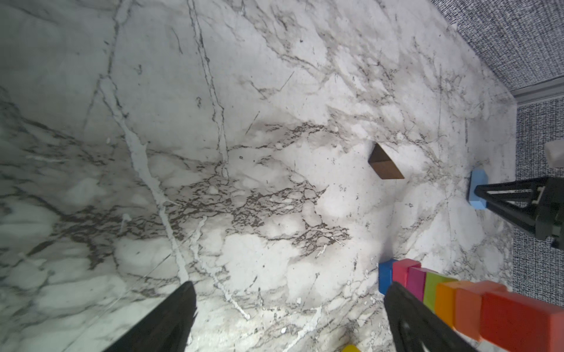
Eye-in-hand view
From the camera's view, to which side is the gripper displaced from the red block at pixel (521, 323), left or right?
left
If the red block at pixel (521, 323) and the brown block at pixel (380, 162) were towed in a line straight toward the camera, would the brown block at pixel (380, 162) be in front?
no
Seen from the camera, is the motion right or left when the hand shifts sideways from where the red block at pixel (521, 323) is to where the brown block at pixel (380, 162) is?
left
Would the claim 'the orange slab at pixel (471, 294) sits to the left of the brown block at pixel (380, 162) from the camera's view' be a mistake?
yes
A card covers exactly one half of the image, right or left. Which half must it be if the orange slab at pixel (471, 294) is hidden?
right
Suppose the image is a map with north at the top. Is the brown block at pixel (380, 162) north of the red block at pixel (521, 323)?
yes
